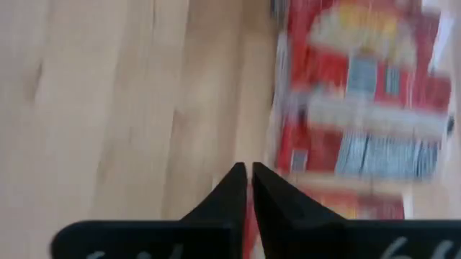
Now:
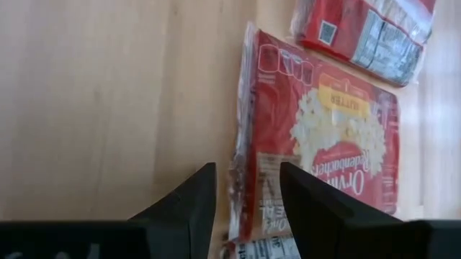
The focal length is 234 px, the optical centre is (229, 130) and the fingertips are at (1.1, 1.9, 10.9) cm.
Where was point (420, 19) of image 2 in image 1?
[426, 120]
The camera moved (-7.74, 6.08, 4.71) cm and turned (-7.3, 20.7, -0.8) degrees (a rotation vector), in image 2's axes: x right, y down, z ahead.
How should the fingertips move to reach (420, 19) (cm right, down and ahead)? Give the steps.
Same point in image 1: (426, 120)
Lens distortion: small
With the camera's turn undone = (426, 120) rotated by (7.3, -20.7, 0.8) degrees = (313, 96)
Parallax in x = 313 - 420 = -107 px
Pixels from centre = 313 - 229 = 84 px
Depth = (focal length × move right - pixels from centre × move ahead) / parallax = (234 × (-7.74) - 84 × 4.71) / (-107) = (-1811.16 - 395.64) / (-107) = -2206.8 / (-107) = 20.6 cm
Right of the camera ≈ 17.0 cm
Down from the camera ≈ -10.0 cm
Offset = (right, down, depth) - fingertips = (17.0, -10.0, 20.6) - (1.1, 1.9, 10.9) = (15.9, -11.9, 9.7) cm
If I closed now, would that point be between the fingertips? no
